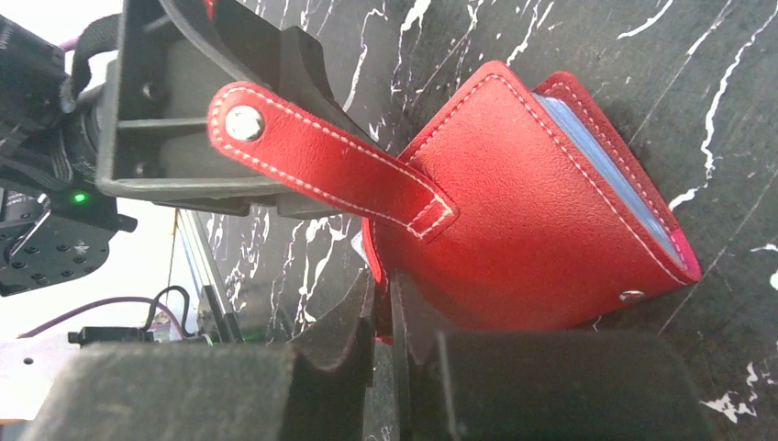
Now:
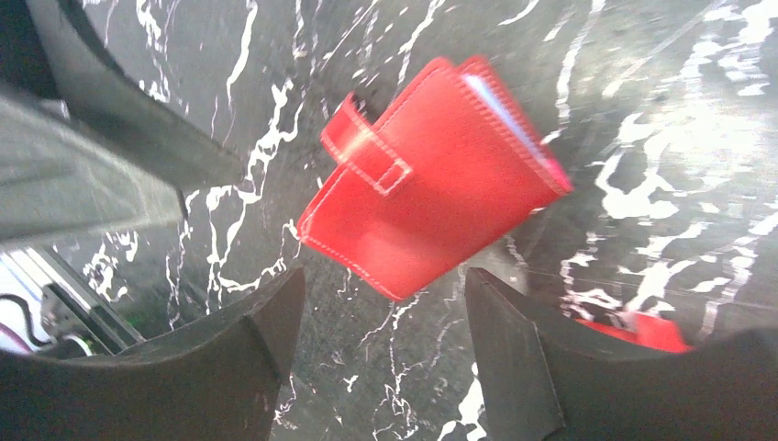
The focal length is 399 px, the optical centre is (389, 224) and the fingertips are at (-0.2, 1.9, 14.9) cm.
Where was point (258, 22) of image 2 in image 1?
[366, 62]
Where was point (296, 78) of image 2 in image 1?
[389, 115]
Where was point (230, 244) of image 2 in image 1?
[317, 279]
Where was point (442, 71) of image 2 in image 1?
[500, 79]
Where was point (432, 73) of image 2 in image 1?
[486, 81]
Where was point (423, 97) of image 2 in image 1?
[472, 114]
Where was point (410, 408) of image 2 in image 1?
out of view
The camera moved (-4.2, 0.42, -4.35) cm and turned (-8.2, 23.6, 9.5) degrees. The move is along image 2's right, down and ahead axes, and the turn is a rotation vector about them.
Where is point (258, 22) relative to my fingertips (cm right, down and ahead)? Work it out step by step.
Match in image 1: (366, 62)
Lens distortion: small
With the camera's turn undone = (366, 62) rotated by (8.2, -23.6, -9.5) degrees = (137, -16)
Parallax in x = 137 - 258 = -121 px
Pixels from centre = 137 - 389 = -252 px
Depth = (focal length · move right - pixels from centre · move ahead) / parallax = (399 · (-4.2) - (-252) · (-4.35)) / (-121) = (-1675.8 - 1096.2) / (-121) = -2772 / (-121) = 22.9 cm
Right of the camera ≈ -7.7 cm
Down from the camera ≈ -11.7 cm
From the fingertips = (right, down, depth) - fingertips = (-7.7, -11.7, 22.9) - (-0.2, 1.9, 14.9) = (-7.5, -13.6, 8.0) cm
If I closed now, would that point be between the fingertips? no
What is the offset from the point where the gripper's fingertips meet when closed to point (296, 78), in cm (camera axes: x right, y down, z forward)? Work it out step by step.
Match in image 1: (389, 115)
Lens distortion: small
With the camera's turn undone = (389, 115) rotated by (8.2, -23.6, -9.5) degrees = (183, 52)
Parallax in x = 183 - 296 = -113 px
Pixels from centre = 183 - 389 = -206 px
Depth = (focal length · move right - pixels from centre · move ahead) / parallax = (399 · (-4.2) - (-206) · (-4.35)) / (-113) = (-1675.8 - 896.1) / (-113) = -2571.9 / (-113) = 22.8 cm
Right of the camera = (x - centre x) · depth / focal length = (296 - 389) · 22.8 / 399 = -5.3 cm
Down from the camera = (y - centre y) · depth / focal length = (78 - 224) · 22.8 / 399 = -8.3 cm
From the fingertips = (right, down, depth) - fingertips = (-5.3, -8.3, 22.8) - (-0.2, 1.9, 14.9) = (-5.1, -10.2, 7.9) cm
If I closed now, would that point be between the fingertips? no
